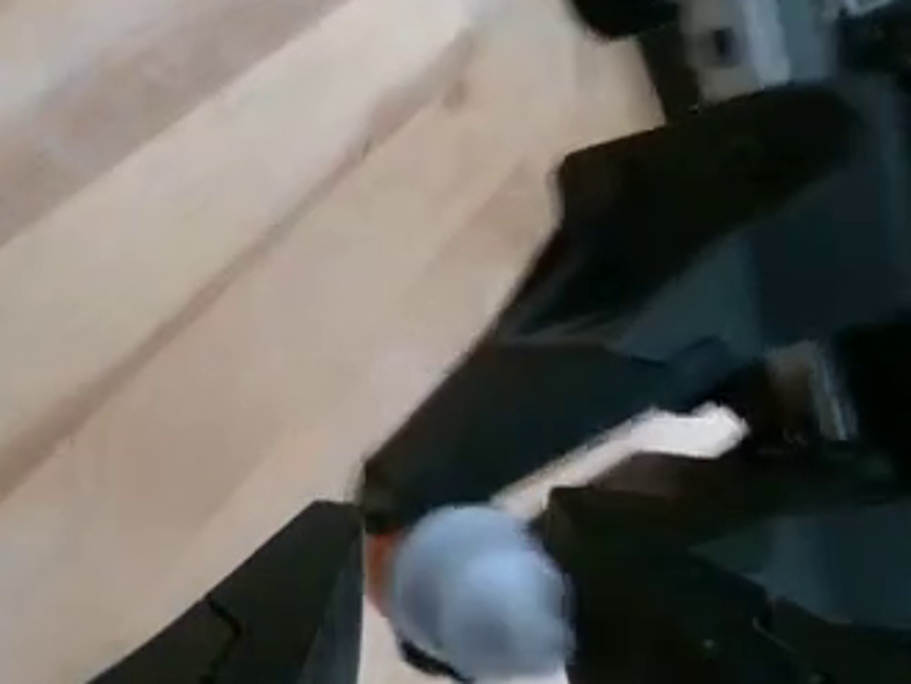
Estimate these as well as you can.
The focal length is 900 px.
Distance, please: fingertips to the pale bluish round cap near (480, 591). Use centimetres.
approx. 1.8 centimetres
